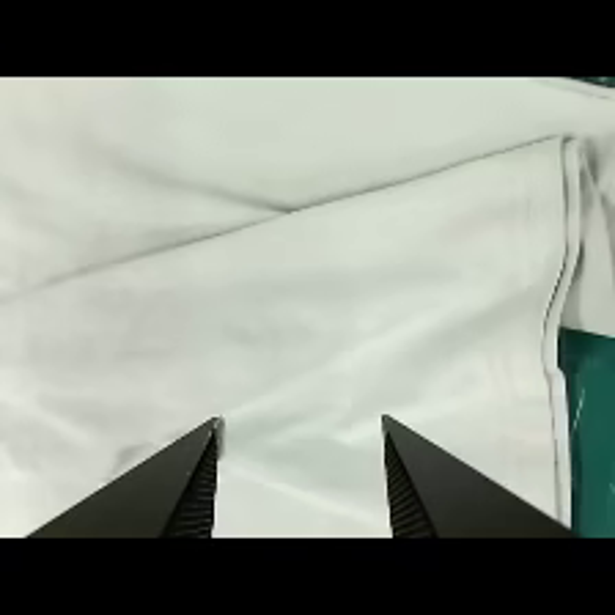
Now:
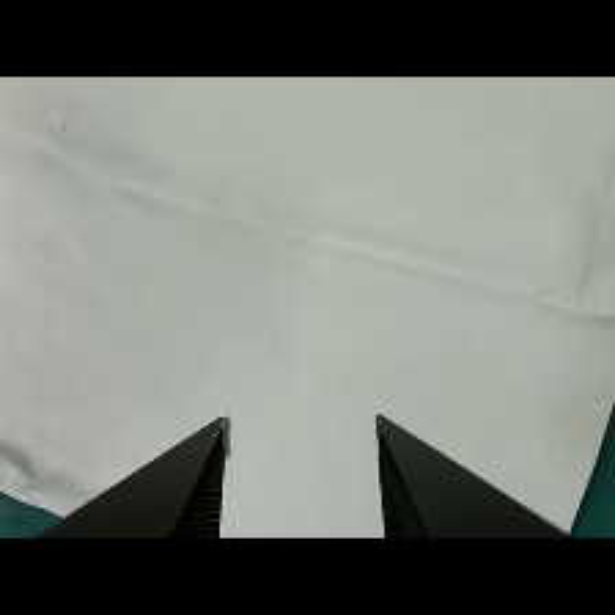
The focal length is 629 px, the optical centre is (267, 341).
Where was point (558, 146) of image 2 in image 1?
[406, 255]
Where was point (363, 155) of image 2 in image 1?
[243, 292]
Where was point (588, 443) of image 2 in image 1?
hidden
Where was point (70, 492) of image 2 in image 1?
out of view
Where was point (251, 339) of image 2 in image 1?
hidden
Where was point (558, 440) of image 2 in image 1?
hidden
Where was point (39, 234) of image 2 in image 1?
out of view
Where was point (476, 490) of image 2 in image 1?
on the gripper
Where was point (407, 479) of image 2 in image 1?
on the gripper
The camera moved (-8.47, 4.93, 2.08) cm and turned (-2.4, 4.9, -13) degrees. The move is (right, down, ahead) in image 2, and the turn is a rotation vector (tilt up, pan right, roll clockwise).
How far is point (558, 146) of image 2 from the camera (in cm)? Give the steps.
In image 1: (406, 255)
Lens distortion: small
With the camera's turn undone = (406, 255) rotated by (2.4, -4.9, 13) degrees = (370, 257)
Shift in x = 370 - 558 = -188 px
Pixels from centre = 370 - 267 = 103 px
Depth = (focal length * move right - pixels from centre * move ahead) / shift = (629 * (-8.47) - 103 * 2.08) / (-188) = (-5327.63 - 214.24) / (-188) = -5541.87 / (-188) = 29.5 cm
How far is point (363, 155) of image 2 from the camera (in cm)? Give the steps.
In image 1: (243, 292)
Lens distortion: small
With the camera's turn undone = (243, 292) rotated by (2.4, -4.9, 13) degrees = (204, 255)
Shift in x = 204 - 363 = -159 px
Pixels from centre = 204 - 267 = -63 px
Depth = (focal length * move right - pixels from centre * move ahead) / shift = (629 * (-8.47) - (-63) * 2.08) / (-159) = (-5327.63 - (-131.04)) / (-159) = -5196.59 / (-159) = 32.7 cm
